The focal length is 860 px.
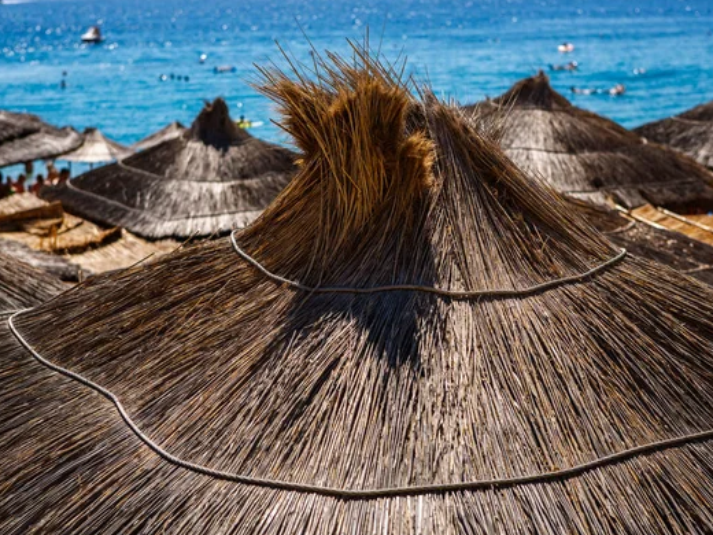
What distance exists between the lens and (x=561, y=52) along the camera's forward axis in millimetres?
54982

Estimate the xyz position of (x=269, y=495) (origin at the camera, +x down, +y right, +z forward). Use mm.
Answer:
(576, -220, 2173)

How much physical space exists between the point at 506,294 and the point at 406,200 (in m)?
0.43

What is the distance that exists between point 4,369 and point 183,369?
0.74m

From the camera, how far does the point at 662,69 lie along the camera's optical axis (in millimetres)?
46175

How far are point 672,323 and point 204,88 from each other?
43.7 m

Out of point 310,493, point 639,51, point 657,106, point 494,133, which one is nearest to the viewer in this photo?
point 310,493

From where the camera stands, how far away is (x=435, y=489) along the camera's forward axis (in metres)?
2.10

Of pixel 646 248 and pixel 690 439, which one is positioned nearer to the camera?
pixel 690 439

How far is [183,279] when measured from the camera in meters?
2.93

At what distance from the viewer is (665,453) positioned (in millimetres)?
2258

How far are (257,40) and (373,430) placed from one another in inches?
2800

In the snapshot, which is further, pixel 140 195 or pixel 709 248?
pixel 140 195

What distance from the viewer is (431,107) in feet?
9.54

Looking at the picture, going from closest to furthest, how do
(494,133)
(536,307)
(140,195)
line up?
(536,307) < (494,133) < (140,195)

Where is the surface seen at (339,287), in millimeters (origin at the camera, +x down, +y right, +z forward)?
(61, -52, 2621)

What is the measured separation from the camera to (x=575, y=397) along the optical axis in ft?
7.64

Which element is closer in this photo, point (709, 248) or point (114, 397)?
point (114, 397)

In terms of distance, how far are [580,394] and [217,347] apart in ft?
3.53

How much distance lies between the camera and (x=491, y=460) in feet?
7.11

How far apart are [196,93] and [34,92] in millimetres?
8769

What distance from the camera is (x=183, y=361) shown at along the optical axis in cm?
263

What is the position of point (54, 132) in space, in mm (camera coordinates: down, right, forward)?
(-2153, -4819, 13718)
